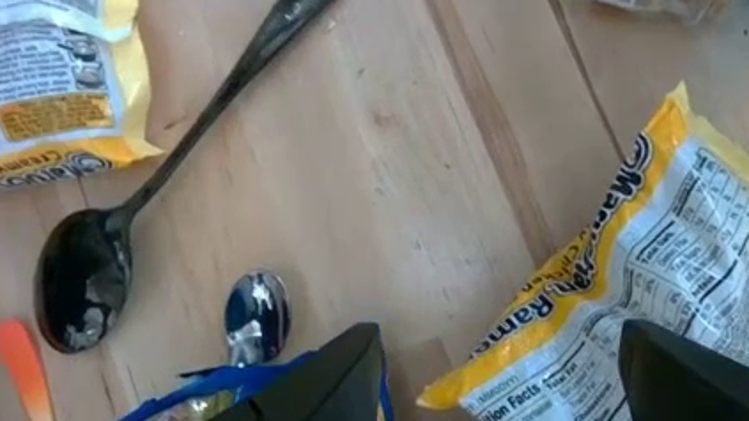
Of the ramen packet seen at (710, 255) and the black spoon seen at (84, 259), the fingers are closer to the ramen packet.
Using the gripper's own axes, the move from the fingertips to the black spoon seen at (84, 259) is 161 mm left, 27 mm down and 120 mm forward.
